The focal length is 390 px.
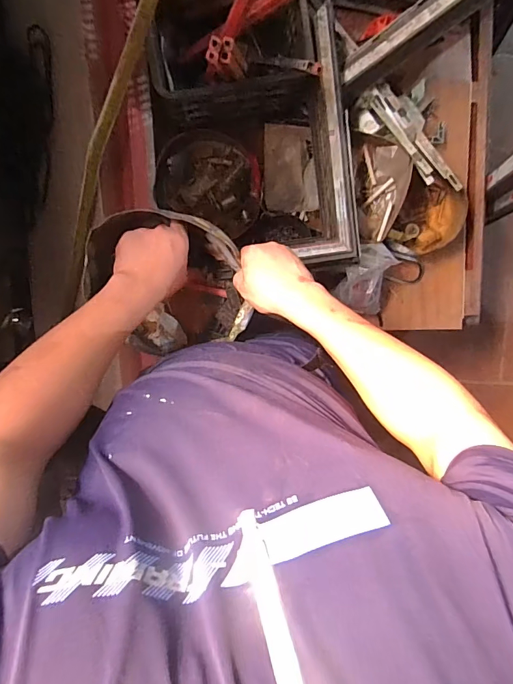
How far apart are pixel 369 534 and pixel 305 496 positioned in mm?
41

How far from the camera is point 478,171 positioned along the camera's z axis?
101.6cm

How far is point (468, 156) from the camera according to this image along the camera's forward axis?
1.007 meters

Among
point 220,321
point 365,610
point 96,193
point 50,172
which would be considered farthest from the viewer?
point 50,172

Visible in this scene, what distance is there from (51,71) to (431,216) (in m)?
1.063

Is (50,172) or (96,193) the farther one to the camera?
(50,172)

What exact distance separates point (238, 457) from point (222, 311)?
0.371 metres

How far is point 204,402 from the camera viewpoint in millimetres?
323

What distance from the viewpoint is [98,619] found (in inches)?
7.16

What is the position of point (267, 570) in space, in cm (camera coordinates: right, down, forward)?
(0.3, 6.2, 10.8)

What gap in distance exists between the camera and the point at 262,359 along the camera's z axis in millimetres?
418

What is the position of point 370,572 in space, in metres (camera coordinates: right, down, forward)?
(0.055, 0.111, 0.190)

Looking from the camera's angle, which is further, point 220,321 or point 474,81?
point 474,81

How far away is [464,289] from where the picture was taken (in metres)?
1.049

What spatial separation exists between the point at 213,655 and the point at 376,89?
1042 millimetres

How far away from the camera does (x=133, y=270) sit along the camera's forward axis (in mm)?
502

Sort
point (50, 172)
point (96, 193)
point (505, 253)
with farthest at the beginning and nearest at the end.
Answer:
point (505, 253) > point (50, 172) > point (96, 193)

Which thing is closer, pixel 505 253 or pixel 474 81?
pixel 474 81

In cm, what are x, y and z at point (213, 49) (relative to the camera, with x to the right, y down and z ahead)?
(-6.6, -44.7, 60.2)

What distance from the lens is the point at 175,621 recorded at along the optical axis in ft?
0.640

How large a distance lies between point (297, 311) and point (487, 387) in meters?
1.348

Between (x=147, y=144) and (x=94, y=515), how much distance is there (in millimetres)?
853

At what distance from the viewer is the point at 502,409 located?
152.2cm
